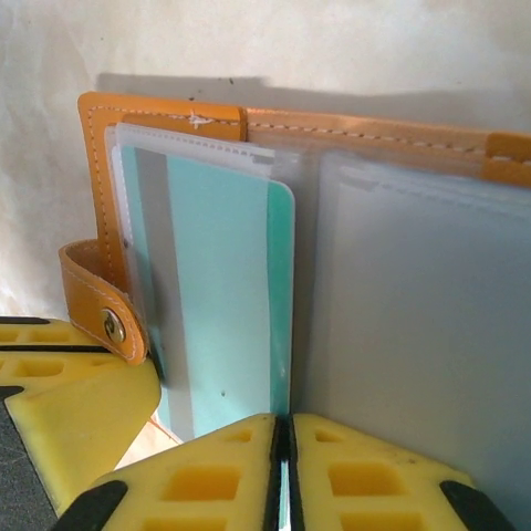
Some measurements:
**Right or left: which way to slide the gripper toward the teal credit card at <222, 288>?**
Pretty sure it's left.

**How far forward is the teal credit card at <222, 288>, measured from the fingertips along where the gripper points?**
The teal credit card at <222, 288> is 13 mm ahead.

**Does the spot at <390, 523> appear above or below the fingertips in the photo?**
In the photo, the spot at <390, 523> is below the fingertips.

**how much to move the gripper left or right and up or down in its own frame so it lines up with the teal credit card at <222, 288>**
The sideways and vertical offset from the gripper's axis to the teal credit card at <222, 288> is 13 mm left and 29 mm up.

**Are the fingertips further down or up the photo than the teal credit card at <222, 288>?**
In the photo, the fingertips appear further down.

